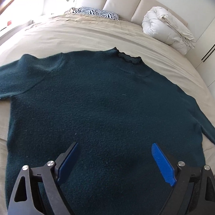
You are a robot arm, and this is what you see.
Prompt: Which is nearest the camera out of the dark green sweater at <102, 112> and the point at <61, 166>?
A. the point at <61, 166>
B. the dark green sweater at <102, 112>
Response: A

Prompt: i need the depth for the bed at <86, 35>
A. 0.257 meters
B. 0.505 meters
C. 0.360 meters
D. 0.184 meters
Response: C

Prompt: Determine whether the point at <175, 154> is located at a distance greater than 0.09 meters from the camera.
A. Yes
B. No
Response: A

